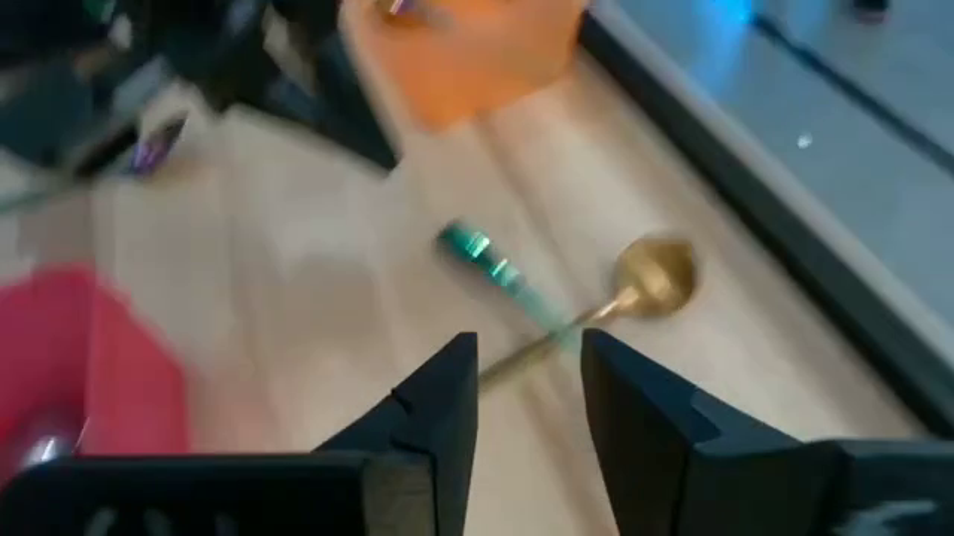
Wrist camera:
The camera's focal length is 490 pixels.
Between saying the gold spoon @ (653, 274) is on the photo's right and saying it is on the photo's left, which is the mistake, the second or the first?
the second

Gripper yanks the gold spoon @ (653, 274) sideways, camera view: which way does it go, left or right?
left

